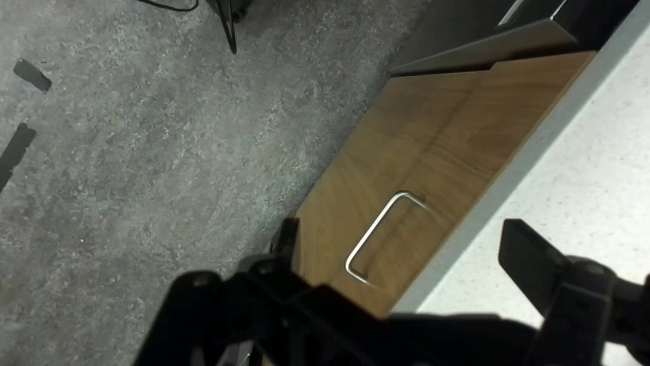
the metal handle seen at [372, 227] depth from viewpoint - 38.9 centimeters
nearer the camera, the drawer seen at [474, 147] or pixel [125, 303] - the drawer seen at [474, 147]
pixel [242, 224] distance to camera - 117.8 centimeters
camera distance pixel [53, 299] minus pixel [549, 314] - 110.1 centimeters
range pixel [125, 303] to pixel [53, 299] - 21.6 centimeters
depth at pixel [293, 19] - 103.9 centimeters
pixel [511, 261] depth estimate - 14.9 centimeters
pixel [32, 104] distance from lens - 103.0 centimeters
